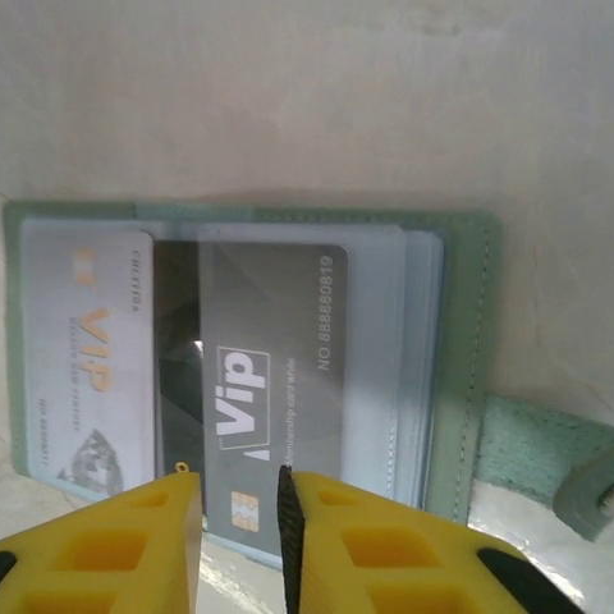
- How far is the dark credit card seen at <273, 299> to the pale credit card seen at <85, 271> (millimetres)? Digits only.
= 65
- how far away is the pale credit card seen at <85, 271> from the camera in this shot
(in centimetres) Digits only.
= 15.7
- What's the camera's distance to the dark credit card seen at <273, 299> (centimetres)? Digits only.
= 12.7
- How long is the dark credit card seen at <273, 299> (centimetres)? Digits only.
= 8.4
